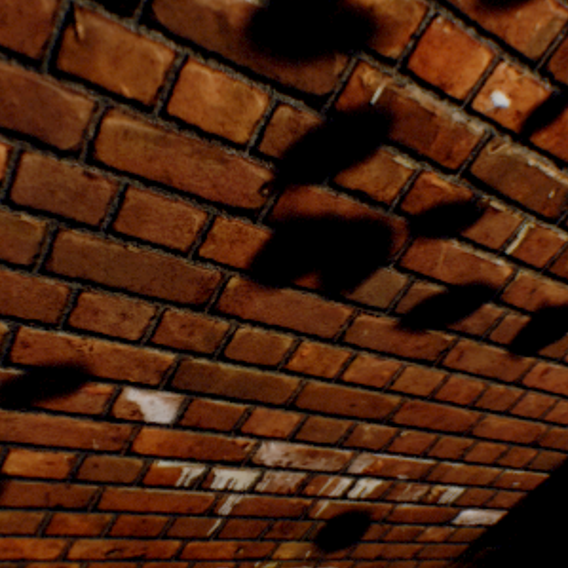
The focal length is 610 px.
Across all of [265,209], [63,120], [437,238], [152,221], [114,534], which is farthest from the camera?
[114,534]

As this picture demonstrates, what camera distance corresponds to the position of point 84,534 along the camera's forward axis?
1.36 m

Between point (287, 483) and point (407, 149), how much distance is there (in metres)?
0.90

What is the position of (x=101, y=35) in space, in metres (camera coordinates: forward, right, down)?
(0.76, -0.23, -0.31)

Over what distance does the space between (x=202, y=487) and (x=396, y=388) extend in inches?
20.4

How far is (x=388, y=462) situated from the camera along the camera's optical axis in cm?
166

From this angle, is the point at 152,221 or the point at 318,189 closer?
the point at 152,221

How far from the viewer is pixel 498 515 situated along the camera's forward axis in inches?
84.8

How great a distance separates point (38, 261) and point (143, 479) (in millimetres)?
635

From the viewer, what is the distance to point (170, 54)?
0.81 metres

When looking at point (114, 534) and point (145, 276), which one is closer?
point (145, 276)

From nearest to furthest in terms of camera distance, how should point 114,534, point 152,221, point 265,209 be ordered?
point 152,221 → point 265,209 → point 114,534

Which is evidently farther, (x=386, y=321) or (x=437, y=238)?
(x=386, y=321)

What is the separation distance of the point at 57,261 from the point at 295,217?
0.40 meters

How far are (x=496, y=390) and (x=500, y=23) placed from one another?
0.96 m

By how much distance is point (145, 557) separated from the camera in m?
1.51

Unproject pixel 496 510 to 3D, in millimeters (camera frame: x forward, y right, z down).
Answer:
(2118, 710, 773)

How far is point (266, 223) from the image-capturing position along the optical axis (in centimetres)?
103

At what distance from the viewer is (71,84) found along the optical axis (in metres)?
0.78

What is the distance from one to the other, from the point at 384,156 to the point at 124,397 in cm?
65

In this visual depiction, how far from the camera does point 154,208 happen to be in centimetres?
93

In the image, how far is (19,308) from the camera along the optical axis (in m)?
0.94

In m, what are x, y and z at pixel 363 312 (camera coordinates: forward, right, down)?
(1.26, 0.16, 0.06)
